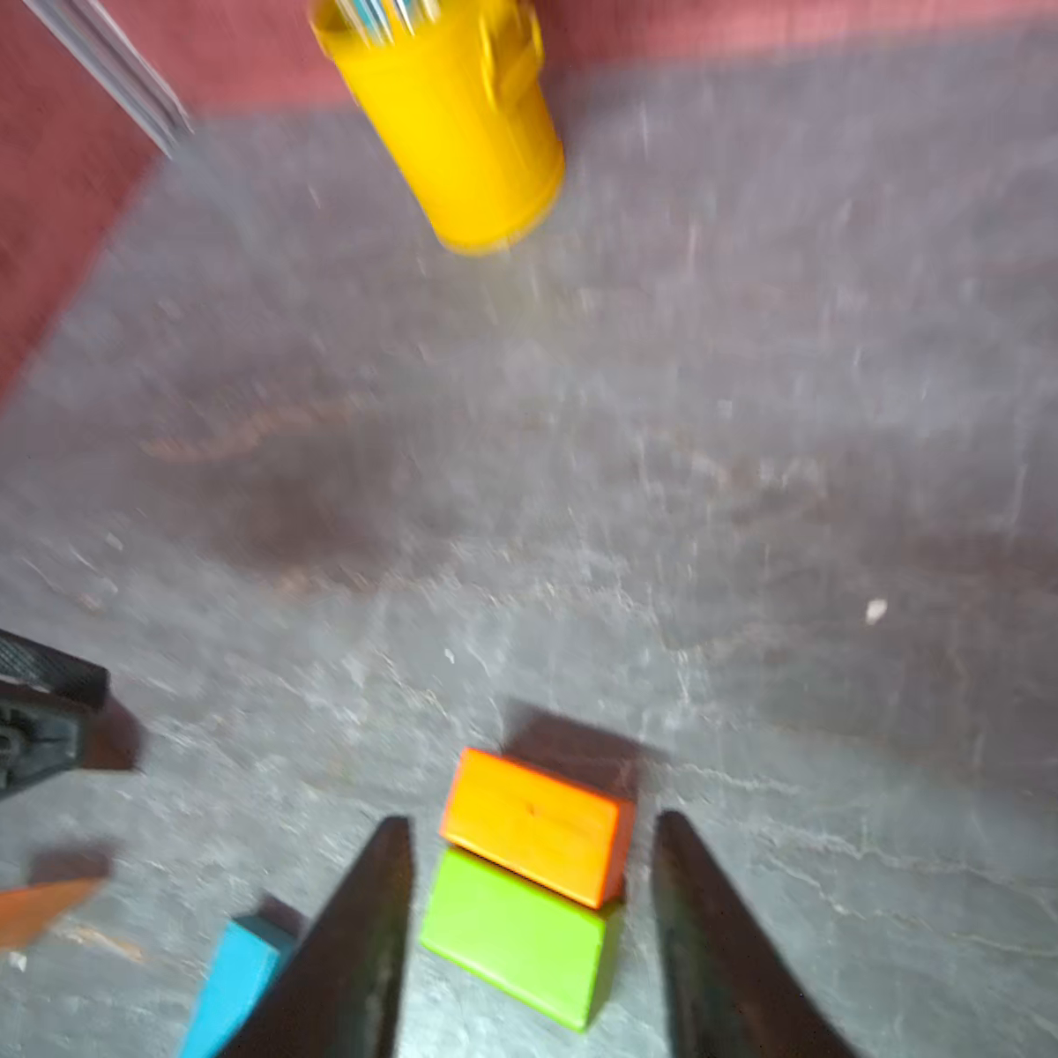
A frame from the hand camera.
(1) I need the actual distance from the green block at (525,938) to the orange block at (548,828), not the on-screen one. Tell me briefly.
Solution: Around 1.2 inches.
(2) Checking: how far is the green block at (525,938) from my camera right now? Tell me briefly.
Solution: The green block at (525,938) sits about 7.5 inches away.
